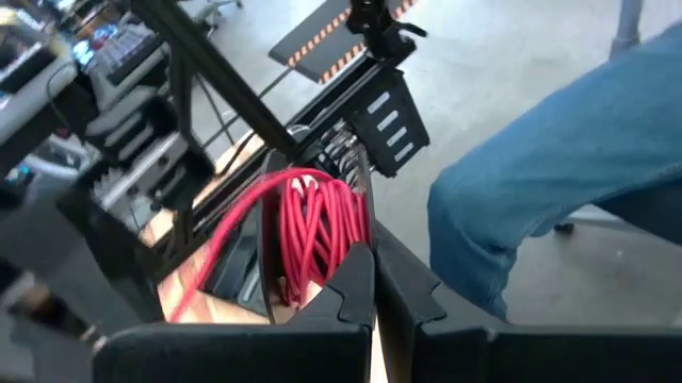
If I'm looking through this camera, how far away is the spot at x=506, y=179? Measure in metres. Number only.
0.482

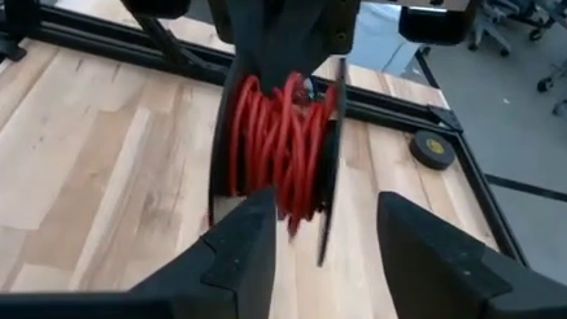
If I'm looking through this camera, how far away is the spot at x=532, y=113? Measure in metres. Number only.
2.801

